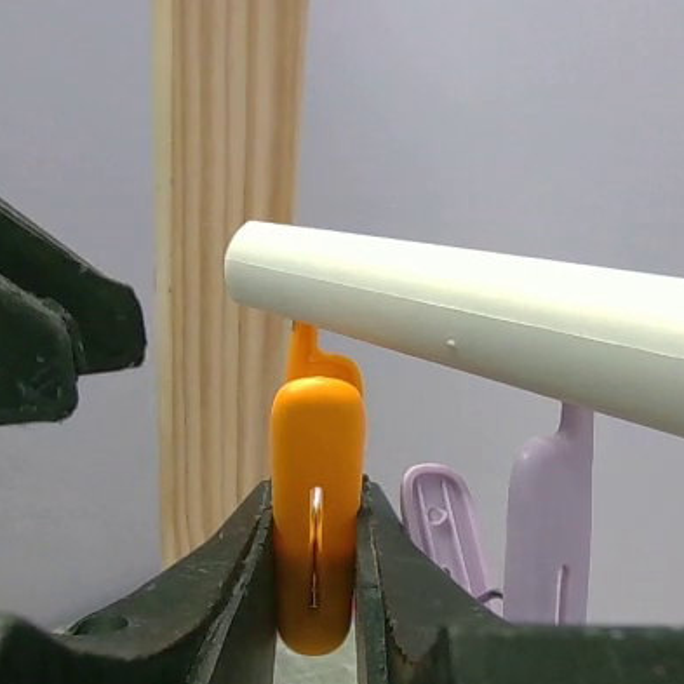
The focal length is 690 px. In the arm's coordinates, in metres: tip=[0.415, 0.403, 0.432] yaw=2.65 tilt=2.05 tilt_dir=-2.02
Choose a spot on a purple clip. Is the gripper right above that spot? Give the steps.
Purple clip: at (435, 500)
Where the gripper would land: (317, 498)
Offset right in the image ≈ 0.021 m
Offset up in the image ≈ -0.025 m
Image right, in the arm's axes = (cos(yaw), sin(yaw)) = (cos(2.65), sin(2.65)) = (-0.882, 0.472)
Image up, in the arm's axes = (-sin(yaw), cos(yaw)) = (-0.472, -0.882)
Move = offset right × image right + offset up × image up = 0.021 × (-0.882, 0.472) + (-0.025) × (-0.472, -0.882) = (-0.007, 0.032) m
Goal = tip + move = (0.415, 0.403) + (-0.007, 0.032) = (0.408, 0.435) m
Length of the move = √((-0.007)² + 0.032²) = 0.033 m
Lined up (within 0.02 m)? 0.033 ≥ 0.02, so no
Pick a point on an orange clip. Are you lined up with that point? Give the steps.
Orange clip: at (319, 418)
Where the gripper would land: (317, 498)
Offset right in the image ≈ -0.001 m
Offset up in the image ≈ -0.030 m (as if seen from straight overhead; perspective puts the point's pixel above the landing spot)
Image right, in the arm's axes = (cos(yaw), sin(yaw)) = (cos(2.65), sin(2.65)) = (-0.882, 0.472)
Image up, in the arm's axes = (-sin(yaw), cos(yaw)) = (-0.472, -0.882)
Move = offset right × image right + offset up × image up = -0.001 × (-0.882, 0.472) + (-0.030) × (-0.472, -0.882) = (0.015, 0.026) m
Goal = tip + move = (0.415, 0.403) + (0.015, 0.026) = (0.430, 0.429) m
Length of the move = √(0.015² + 0.026²) = 0.030 m
Lined up (within 0.02 m)? 0.030 ≥ 0.02, so no
